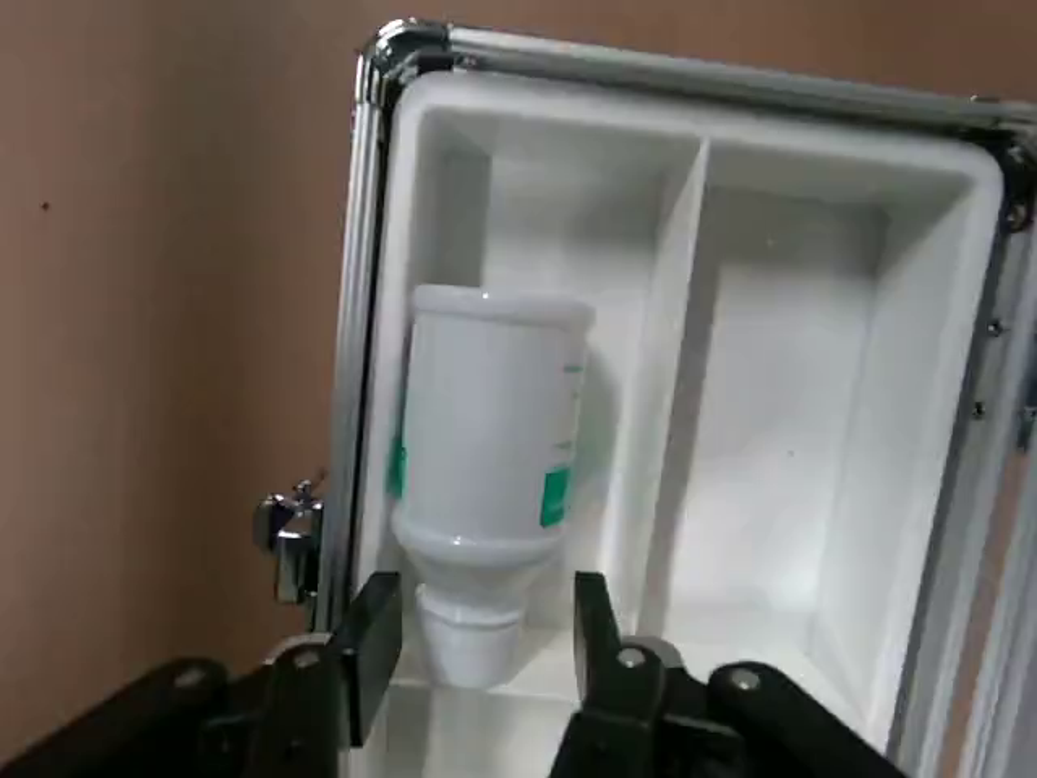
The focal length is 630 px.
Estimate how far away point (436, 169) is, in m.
0.16
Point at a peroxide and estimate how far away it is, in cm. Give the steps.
Pixel: (485, 448)
Edge pixels: (459, 686), (504, 295)
Apparent size = sqrt((504 - 459)^2 + (686 - 295)^2) = 394 px
Real size: about 9.8 cm
Distance = focal length * real size / apparent size = 630 * 9.8 / 394 = 15.7 cm
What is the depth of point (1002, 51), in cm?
24.9
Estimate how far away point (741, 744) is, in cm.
9.3
